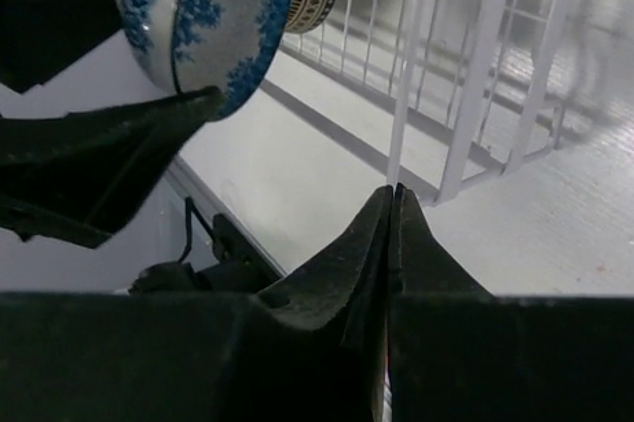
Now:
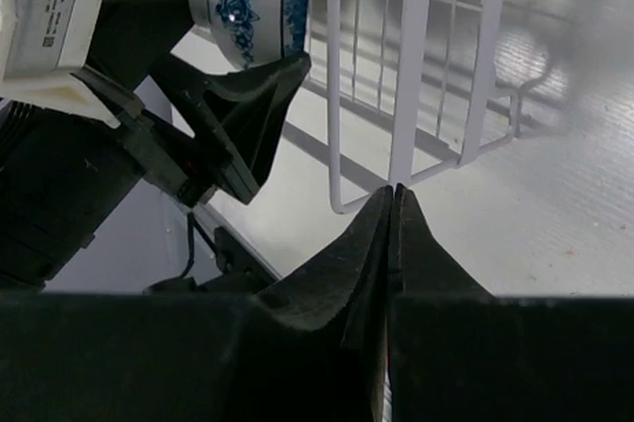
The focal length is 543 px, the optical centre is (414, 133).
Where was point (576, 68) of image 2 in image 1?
[628, 85]
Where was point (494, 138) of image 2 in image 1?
[534, 149]
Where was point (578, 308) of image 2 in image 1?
on the gripper
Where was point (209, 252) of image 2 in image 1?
[206, 238]
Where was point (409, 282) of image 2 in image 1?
on the gripper
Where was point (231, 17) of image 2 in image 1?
moved
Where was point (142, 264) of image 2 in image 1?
[131, 245]
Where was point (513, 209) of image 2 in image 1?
[544, 221]
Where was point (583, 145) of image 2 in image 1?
[627, 162]
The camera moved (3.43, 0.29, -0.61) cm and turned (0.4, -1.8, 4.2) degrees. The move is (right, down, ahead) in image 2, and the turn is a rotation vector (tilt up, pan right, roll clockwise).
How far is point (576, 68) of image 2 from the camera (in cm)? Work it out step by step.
In image 1: (628, 85)
Lens distortion: small
Corrected for the turn = (628, 85) rotated by (-0.4, 1.8, -4.2) degrees = (644, 72)
Parallax in x = 644 - 576 = 68 px
Pixels from centre = 644 - 414 = 230 px
Depth = (focal length * move right - pixels from centre * move ahead) / parallax = (543 * 3.43 - 230 * (-0.61)) / 68 = (1862.49 - (-140.3)) / 68 = 2002.79 / 68 = 29.5 cm
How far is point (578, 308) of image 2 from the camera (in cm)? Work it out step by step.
In image 1: it moves with the camera, so can't triangulate
Depth by eye: about 3.4 cm
